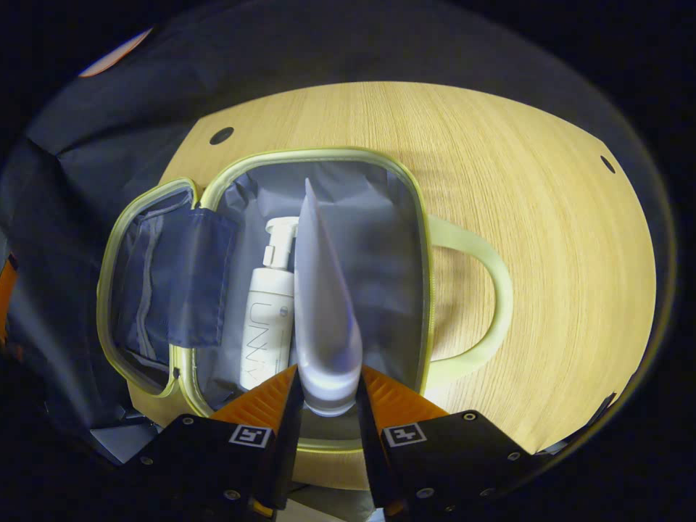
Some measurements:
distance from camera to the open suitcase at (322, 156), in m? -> ~0.210 metres
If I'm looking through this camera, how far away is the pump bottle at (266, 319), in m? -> ~0.189 metres
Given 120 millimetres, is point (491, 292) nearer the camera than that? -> No
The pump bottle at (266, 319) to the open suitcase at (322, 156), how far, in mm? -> ~183 millimetres
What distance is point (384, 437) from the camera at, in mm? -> ~61 millimetres
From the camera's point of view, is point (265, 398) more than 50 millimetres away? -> Yes
